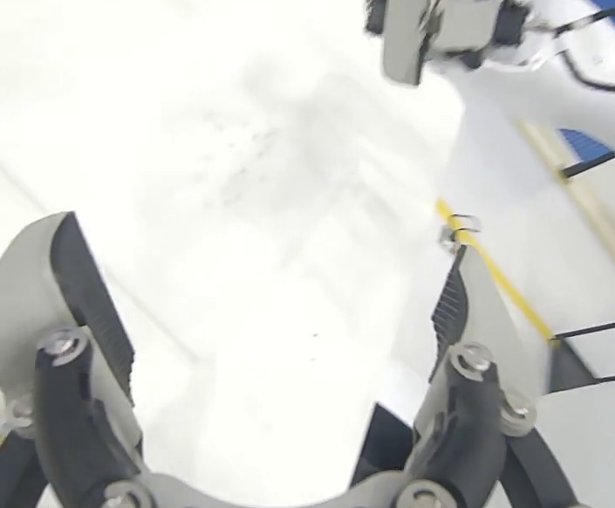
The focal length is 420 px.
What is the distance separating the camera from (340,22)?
0.547 metres

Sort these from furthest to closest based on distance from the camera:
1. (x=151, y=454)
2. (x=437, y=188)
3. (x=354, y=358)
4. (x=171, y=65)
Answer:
(x=437, y=188) → (x=354, y=358) → (x=171, y=65) → (x=151, y=454)

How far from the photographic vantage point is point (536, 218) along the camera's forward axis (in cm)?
274.0

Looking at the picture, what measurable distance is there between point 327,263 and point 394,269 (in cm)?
10.7

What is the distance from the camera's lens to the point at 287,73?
434 millimetres

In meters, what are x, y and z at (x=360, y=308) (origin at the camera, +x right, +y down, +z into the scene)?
(0.051, 0.052, 0.408)

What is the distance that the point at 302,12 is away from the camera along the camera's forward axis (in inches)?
19.26

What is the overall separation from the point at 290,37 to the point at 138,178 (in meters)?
0.277

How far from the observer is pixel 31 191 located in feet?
0.771

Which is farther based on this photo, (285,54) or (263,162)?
(285,54)

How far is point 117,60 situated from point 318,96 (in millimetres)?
224

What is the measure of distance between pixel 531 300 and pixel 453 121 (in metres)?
1.937

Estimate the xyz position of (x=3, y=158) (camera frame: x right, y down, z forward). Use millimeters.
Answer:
(-179, -56, 229)

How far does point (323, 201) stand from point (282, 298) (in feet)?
0.387

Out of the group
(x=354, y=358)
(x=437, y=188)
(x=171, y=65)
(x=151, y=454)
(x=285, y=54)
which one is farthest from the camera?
(x=437, y=188)

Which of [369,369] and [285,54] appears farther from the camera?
[285,54]

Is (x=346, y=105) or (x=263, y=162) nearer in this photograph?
(x=263, y=162)

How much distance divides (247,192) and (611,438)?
0.433 meters

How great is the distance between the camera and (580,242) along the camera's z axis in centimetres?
317.6

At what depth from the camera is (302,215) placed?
0.386 m

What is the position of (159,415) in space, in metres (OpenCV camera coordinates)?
(-0.090, 0.098, 0.250)

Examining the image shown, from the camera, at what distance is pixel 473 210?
2215 mm

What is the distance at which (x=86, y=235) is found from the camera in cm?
24.9
